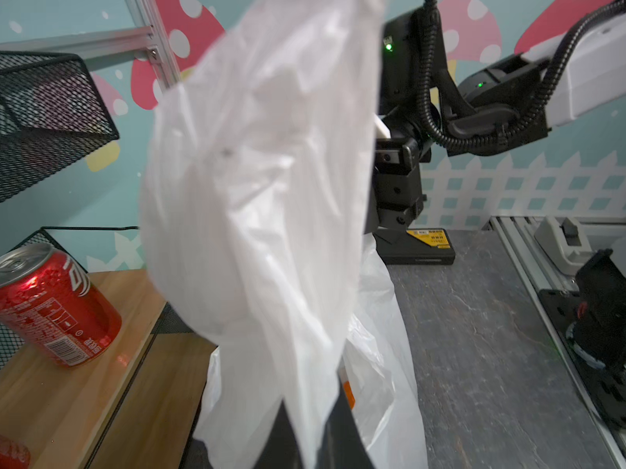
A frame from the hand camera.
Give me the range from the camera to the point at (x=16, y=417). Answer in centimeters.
25.1
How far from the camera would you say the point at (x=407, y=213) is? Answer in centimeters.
21.5
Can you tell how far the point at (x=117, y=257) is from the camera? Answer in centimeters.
50.2
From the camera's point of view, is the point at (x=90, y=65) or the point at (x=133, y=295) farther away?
point at (x=90, y=65)
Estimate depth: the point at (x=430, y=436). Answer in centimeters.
34.2
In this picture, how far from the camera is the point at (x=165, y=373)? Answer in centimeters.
42.9
